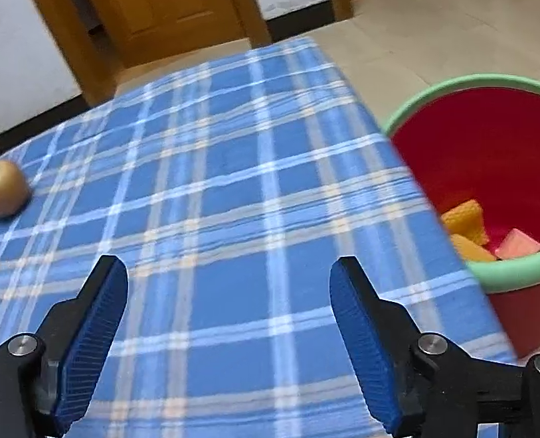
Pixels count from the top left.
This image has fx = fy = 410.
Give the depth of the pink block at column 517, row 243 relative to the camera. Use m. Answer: 0.454 m
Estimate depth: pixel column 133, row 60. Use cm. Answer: 218.1 cm
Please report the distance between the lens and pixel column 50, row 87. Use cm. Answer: 179.7 cm
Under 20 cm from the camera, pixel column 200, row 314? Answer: No
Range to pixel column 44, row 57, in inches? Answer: 66.1 in
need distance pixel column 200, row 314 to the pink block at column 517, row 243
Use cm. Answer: 40.6 cm
